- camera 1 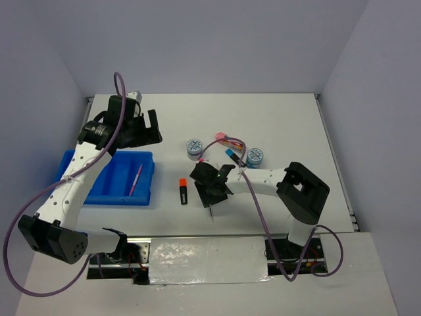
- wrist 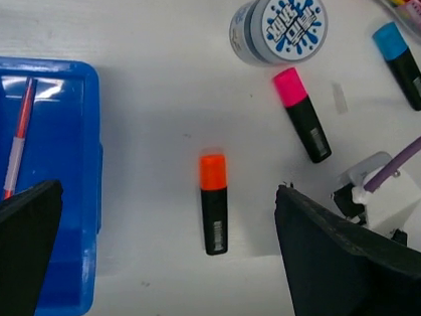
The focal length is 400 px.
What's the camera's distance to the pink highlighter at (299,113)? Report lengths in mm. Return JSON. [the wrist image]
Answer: {"estimate_mm": 411}
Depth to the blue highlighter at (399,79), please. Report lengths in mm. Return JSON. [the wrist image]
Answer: {"estimate_mm": 446}
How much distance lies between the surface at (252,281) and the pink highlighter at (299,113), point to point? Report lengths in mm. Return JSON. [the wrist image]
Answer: {"estimate_mm": 194}
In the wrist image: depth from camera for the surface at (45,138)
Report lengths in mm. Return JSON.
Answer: {"estimate_mm": 352}
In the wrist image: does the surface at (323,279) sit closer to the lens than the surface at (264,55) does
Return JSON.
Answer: {"estimate": true}
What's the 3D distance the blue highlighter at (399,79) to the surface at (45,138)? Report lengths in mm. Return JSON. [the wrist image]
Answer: {"estimate_mm": 378}
